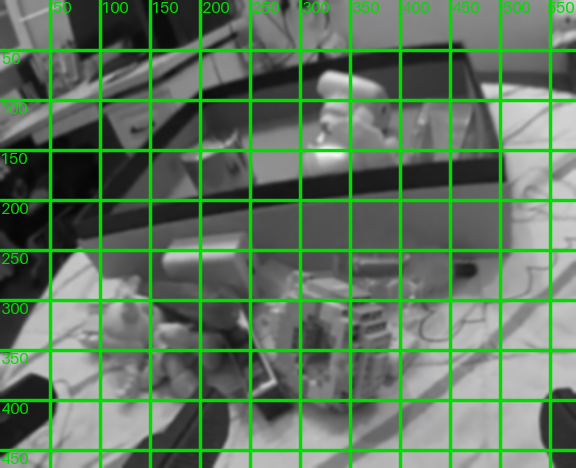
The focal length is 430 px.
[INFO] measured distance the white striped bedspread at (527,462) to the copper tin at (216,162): 10.0 inches.
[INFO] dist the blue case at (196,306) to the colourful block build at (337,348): 3.1 inches.
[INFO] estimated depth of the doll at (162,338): 7.6 inches.
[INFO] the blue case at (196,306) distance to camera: 7.9 inches.
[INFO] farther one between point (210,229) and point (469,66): Point (469,66).
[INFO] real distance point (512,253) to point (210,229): 6.6 inches.
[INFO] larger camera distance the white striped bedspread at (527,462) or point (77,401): Point (77,401).
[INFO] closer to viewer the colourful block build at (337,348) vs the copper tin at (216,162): The colourful block build.
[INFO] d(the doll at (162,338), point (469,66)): 11.7 inches.
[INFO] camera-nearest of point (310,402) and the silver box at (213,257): Point (310,402).
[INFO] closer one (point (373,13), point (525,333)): Point (525,333).
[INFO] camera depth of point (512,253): 7.9 inches.
